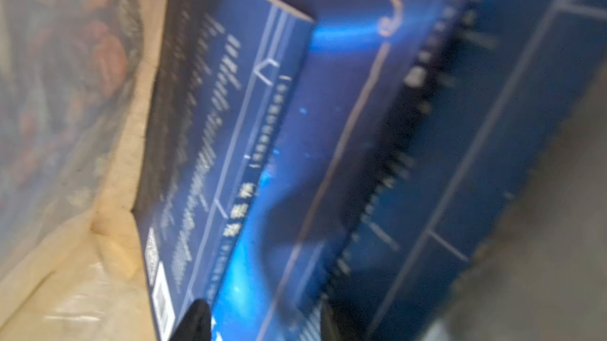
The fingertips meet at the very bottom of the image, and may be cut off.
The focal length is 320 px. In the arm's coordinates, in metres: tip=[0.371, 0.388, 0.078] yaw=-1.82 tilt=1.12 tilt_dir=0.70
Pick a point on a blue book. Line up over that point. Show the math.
Blue book: at (307, 156)
Spot straight below the gripper: (289, 313)
Gap right in the picture ~ 0.012 m
Gap up in the picture ~ 0.045 m
Picture right, in the arm's axes = (cos(yaw), sin(yaw)) = (cos(-1.82), sin(-1.82)) = (-0.247, -0.969)
Picture up, in the arm's axes = (-sin(yaw), cos(yaw)) = (0.969, -0.247)
Move = gap right * picture right + gap up * picture up = 0.012 * (-0.247, -0.969) + 0.045 * (0.969, -0.247) = (0.041, -0.023) m
New position = tip + move = (0.371, 0.388) + (0.041, -0.023) = (0.412, 0.365) m
Distance to move = sqrt(0.041**2 + (-0.023)**2) = 0.047 m
Lined up to begin with (within 0.02 m)? 0.047 >= 0.02, so no
